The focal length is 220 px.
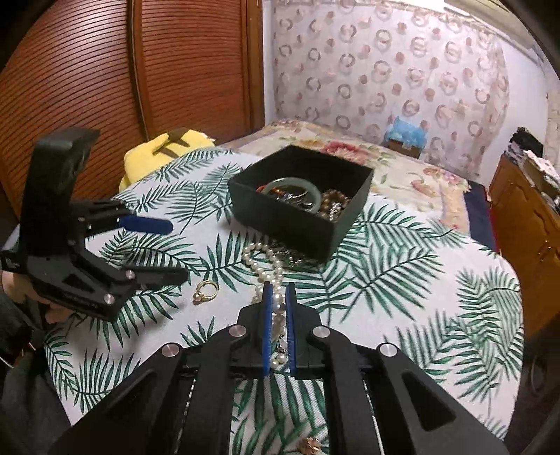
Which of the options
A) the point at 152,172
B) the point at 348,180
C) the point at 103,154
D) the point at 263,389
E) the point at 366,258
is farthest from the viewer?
the point at 103,154

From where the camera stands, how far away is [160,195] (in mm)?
319

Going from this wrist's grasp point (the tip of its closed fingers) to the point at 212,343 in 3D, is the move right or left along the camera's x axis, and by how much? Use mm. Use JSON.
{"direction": "left", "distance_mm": 25}

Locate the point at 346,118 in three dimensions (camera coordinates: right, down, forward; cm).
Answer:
(64.7, -113.0, 177.8)

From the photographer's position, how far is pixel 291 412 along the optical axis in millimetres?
117

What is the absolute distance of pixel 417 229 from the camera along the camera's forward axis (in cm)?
24.4

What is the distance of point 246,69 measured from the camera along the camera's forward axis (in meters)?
1.031

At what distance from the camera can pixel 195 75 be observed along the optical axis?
0.789m

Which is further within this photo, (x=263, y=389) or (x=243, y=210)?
(x=243, y=210)

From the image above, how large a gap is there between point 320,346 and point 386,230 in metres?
0.215

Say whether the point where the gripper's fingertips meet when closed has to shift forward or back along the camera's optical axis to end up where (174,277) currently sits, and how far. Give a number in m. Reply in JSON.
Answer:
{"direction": "forward", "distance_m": 0.024}

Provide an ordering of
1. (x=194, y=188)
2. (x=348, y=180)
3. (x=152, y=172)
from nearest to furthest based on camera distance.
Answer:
(x=348, y=180)
(x=194, y=188)
(x=152, y=172)

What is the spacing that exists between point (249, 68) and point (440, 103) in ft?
5.206

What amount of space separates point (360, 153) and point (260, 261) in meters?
1.109

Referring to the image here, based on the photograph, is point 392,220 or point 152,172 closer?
point 392,220

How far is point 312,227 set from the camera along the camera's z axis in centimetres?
19.0

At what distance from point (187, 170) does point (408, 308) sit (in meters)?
0.414

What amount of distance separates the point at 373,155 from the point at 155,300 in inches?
48.20

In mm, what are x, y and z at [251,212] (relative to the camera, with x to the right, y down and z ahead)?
(-29, -26, 233)

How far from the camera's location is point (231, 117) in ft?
3.758

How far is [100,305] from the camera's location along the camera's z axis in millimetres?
94

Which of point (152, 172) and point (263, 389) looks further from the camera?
point (152, 172)

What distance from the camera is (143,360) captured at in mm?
139

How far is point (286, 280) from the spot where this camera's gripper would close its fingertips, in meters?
0.073

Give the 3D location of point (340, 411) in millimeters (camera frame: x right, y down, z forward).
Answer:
(17, 47, 42)

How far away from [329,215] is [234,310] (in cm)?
14.6

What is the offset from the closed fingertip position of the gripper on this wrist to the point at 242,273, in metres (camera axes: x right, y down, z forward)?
(-0.037, 0.000, 0.079)
